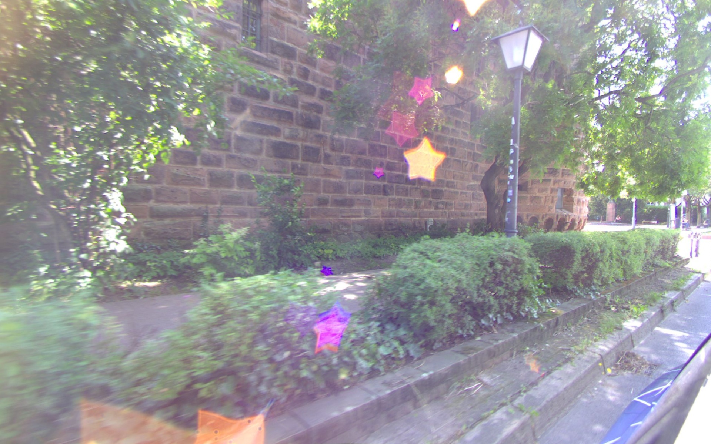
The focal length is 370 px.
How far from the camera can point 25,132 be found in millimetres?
5189

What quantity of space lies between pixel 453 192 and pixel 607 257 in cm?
932

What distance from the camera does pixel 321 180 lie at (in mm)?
10445

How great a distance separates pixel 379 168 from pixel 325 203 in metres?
2.44

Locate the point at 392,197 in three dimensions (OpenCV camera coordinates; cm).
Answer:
(142, -67, 1246)

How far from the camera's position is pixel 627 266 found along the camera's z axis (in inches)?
259

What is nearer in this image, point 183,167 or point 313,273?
point 313,273

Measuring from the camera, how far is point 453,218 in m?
14.9

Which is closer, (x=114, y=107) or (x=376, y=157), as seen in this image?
(x=114, y=107)

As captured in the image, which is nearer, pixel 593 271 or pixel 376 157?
pixel 593 271

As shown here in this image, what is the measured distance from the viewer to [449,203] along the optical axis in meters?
14.6

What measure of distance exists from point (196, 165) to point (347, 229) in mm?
4744

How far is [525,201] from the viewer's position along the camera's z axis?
669 inches

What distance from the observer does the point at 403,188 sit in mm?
12766

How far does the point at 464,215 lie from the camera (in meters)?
15.5

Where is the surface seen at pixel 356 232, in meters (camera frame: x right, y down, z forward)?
(0.16, 0.44, 11.16)

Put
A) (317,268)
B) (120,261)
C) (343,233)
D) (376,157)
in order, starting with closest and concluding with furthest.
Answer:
(120,261) → (317,268) → (343,233) → (376,157)

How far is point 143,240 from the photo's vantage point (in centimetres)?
744

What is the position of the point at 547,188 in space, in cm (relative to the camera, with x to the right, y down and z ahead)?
(902, -131, 1688)

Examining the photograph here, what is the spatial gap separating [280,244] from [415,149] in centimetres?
778

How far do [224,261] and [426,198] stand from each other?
9.11 m

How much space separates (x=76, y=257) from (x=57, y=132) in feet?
5.51

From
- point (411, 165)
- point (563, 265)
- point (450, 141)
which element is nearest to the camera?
point (563, 265)
